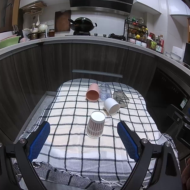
<question>Figure out whether the checked paper cup at pixel (96, 125) or the white cup at pixel (111, 106) is nearer the camera.</question>
<answer>the checked paper cup</answer>
<question>What's the checked paper cup at pixel (96, 125)'s width? Roughly is fine.</question>
<answer>6 centimeters</answer>
<question>which one is more distant the pink cup at pixel (92, 94) or the black-and-white checked cloth at pixel (69, 115)</question>
<answer>the pink cup</answer>
